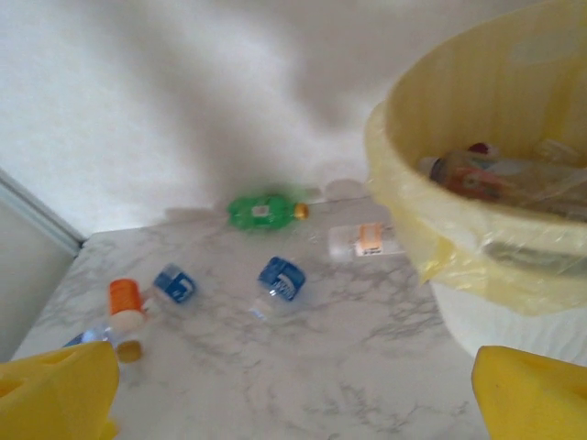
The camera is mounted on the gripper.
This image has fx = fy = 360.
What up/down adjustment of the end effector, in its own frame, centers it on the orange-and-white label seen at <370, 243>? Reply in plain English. Move the gripper 17.5 cm down.
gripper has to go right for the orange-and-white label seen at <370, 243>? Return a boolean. True
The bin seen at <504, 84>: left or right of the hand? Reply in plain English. I'm going with right.
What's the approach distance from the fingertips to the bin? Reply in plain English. Roughly 31.4 cm.
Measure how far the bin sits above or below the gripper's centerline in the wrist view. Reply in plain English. 4.9 cm up relative to the gripper axis.
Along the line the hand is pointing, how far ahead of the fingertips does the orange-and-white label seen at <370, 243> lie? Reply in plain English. Still 39.9 cm.
